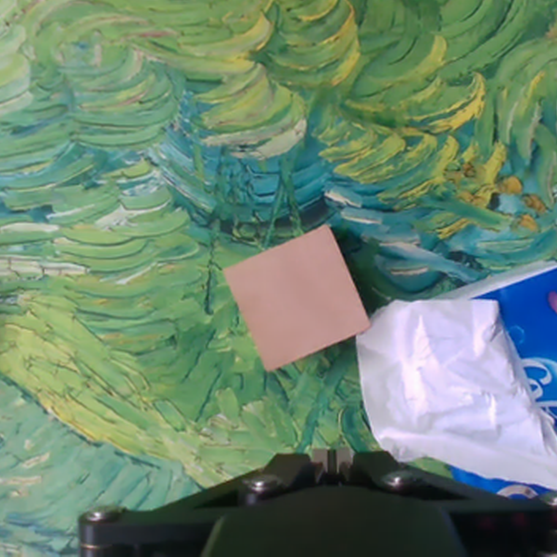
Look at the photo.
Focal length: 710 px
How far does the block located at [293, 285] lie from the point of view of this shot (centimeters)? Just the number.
36.9
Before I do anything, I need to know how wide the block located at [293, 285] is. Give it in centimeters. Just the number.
5.9
